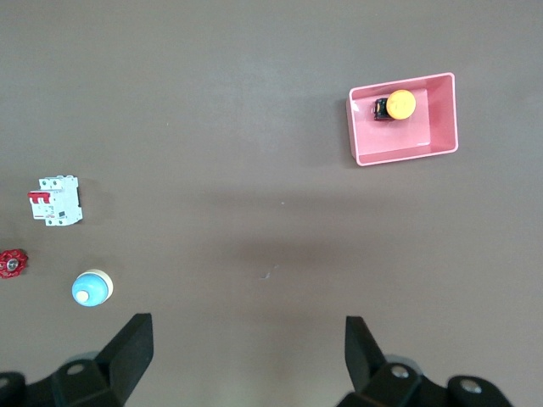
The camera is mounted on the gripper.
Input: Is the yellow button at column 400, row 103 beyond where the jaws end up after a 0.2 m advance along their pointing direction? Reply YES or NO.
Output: YES
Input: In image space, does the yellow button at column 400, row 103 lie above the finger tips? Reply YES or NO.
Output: YES
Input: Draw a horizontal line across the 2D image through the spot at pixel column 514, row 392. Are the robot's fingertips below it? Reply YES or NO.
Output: NO
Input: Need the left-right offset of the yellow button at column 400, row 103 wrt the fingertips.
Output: 18.6 cm to the right
